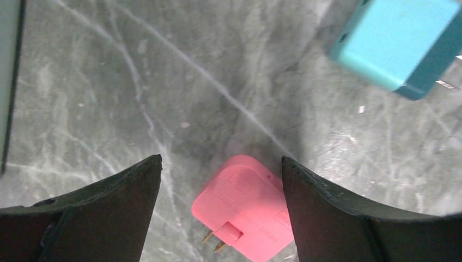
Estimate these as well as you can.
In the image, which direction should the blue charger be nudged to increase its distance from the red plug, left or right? Right
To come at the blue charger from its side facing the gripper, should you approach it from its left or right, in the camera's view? Left
